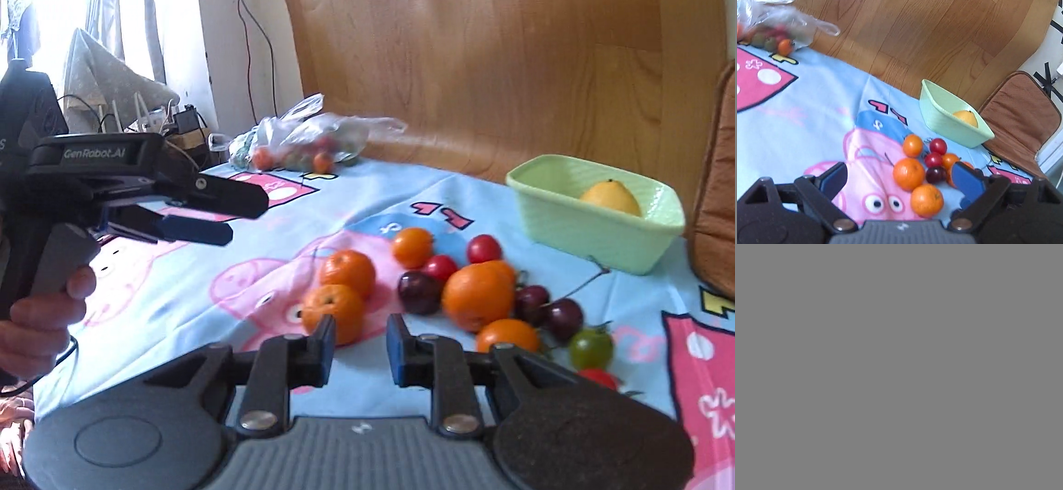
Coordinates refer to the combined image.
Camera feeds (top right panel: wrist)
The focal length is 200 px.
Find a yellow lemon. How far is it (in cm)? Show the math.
Position in the image: (967, 118)
Edge pixels: (957, 111), (978, 123)
Apparent size = √((978 − 957)² + (123 − 111)²) = 24 px
Real size ≈ 5.0 cm
Distance = focal length × real size ÷ apparent size = 200 × 5.0 ÷ 24 = 41.7 cm
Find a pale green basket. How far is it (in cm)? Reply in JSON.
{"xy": [940, 112], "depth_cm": 35.6}
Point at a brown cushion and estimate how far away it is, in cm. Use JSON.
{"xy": [1017, 117], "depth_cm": 57.1}
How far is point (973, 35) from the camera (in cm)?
43.7
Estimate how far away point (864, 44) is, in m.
0.46
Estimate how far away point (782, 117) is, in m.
0.20
